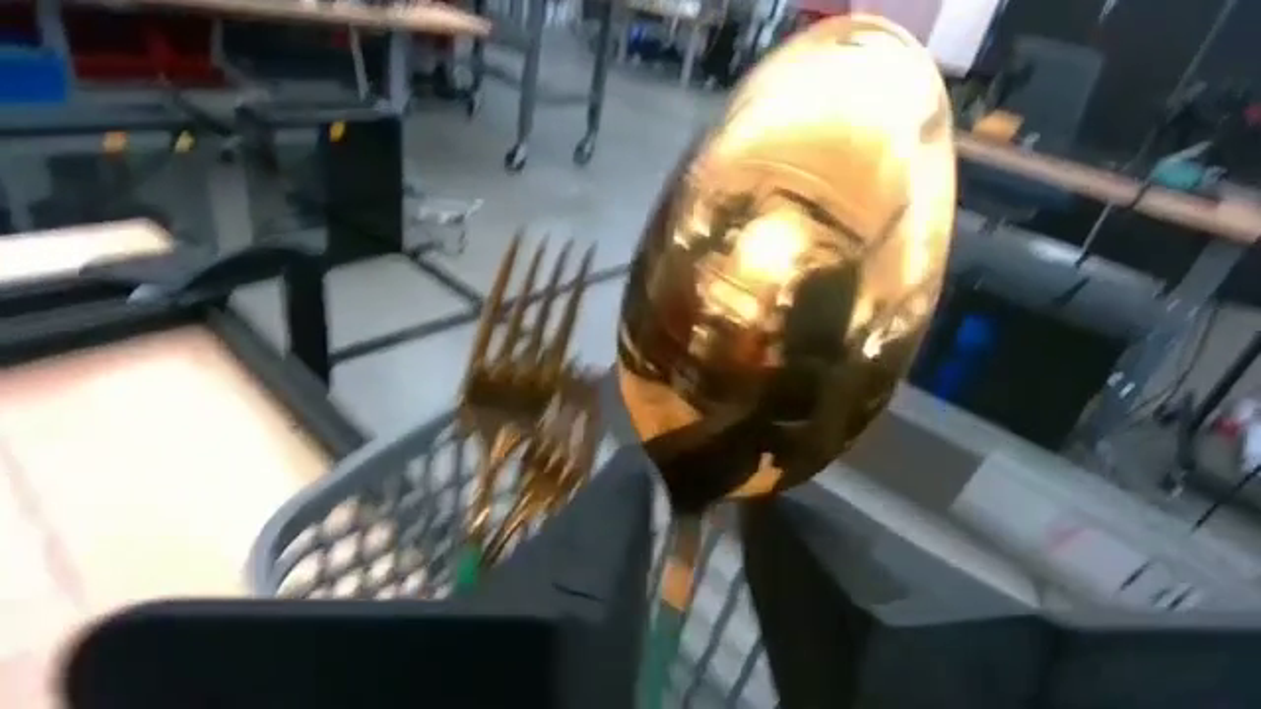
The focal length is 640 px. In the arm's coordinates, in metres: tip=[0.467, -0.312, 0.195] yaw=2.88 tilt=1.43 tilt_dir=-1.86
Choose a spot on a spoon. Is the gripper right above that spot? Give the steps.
Spoon: pixel (793, 257)
Going straight down, the gripper lands at: (697, 467)
Error right in the image ≈ 0.000 m
Error up in the image ≈ -0.021 m (measured in the arm's xy plane; from this camera angle, the point appears above the landing spot)
Image right, in the arm's axes = (cos(yaw), sin(yaw)) = (cos(2.88), sin(2.88)) = (-0.966, 0.259)
Image up, in the arm's axes = (-sin(yaw), cos(yaw)) = (-0.259, -0.966)
Move = error right · image right + error up · image up = 0.000 · (-0.966, 0.259) + (-0.021) · (-0.259, -0.966) = (0.005, 0.020) m
Goal = tip + move = (0.467, -0.312) + (0.005, 0.020) = (0.472, -0.292) m
Distance to move = √(0.005² + 0.020²) = 0.021 m
Lined up (within 0.02 m)? 0.021 ≥ 0.02, so no
